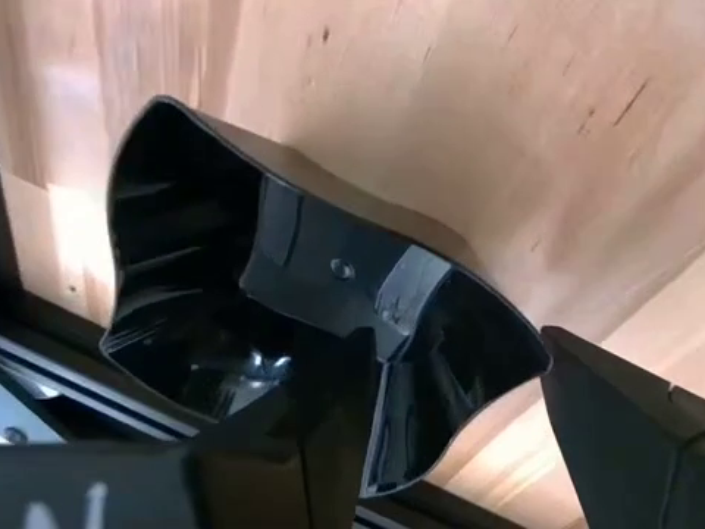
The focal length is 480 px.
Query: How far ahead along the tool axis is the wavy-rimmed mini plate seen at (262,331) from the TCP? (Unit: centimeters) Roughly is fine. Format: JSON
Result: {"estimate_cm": 3}
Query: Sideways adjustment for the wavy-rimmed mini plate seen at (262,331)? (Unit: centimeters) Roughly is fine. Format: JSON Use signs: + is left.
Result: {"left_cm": 6}
